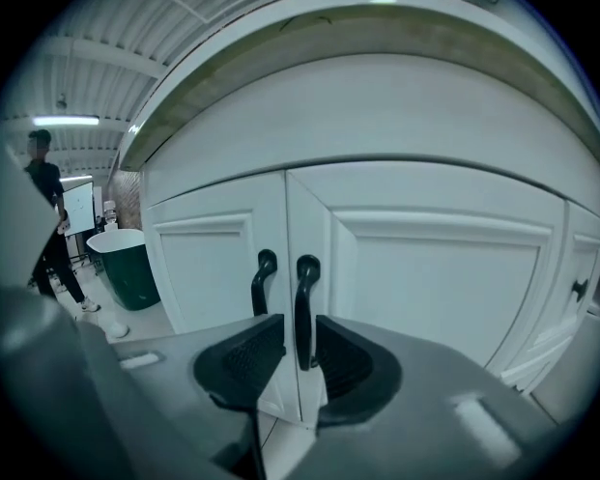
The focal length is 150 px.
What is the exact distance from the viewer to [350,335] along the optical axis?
0.068 m

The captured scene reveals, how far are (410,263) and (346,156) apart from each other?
8.7 cm

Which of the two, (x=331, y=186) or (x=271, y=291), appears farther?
(x=271, y=291)

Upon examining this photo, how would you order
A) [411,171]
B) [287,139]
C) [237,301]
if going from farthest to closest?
[237,301] > [287,139] > [411,171]

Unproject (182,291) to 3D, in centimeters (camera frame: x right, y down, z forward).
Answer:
(-18.7, 8.2, 18.8)

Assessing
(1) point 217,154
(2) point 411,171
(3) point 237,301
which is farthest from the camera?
(3) point 237,301

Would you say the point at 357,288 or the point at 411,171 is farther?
the point at 357,288

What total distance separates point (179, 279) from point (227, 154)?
199 millimetres

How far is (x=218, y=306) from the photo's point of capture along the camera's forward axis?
15.5 centimetres

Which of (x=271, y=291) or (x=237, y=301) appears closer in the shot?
(x=271, y=291)

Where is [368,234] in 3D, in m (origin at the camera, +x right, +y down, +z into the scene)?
(0.040, -0.003, 0.081)

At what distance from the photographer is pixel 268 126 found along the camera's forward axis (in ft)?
0.288

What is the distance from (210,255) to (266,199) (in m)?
0.092

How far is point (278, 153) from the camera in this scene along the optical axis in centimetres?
9.0

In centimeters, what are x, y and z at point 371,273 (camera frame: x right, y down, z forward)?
(4.5, 2.2, 8.6)

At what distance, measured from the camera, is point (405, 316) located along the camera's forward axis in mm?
97

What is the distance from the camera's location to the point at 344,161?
8.0 cm

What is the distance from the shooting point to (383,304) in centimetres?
10.0

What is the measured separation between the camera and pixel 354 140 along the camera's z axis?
0.073 meters

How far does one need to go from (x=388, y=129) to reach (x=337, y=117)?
0.031m

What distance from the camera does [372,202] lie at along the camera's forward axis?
0.245ft

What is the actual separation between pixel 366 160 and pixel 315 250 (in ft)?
0.222

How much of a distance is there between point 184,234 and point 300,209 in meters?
0.155
